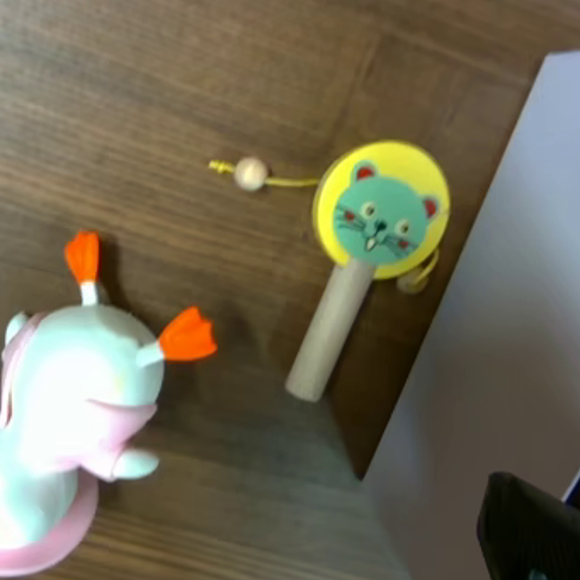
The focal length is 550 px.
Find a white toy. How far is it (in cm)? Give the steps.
Position in the image: (19, 458)
Edge pixels: (2, 384), (148, 473)
Span in the image = √((148 - 2)² + (473 - 384)²) = 171 px
Real span ≈ 5.7 cm
Depth = focal length × real span / span in the image = 550 × 5.7 / 171 = 18.3 cm
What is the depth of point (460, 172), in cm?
20.9
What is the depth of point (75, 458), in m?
0.183
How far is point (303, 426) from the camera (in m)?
0.241
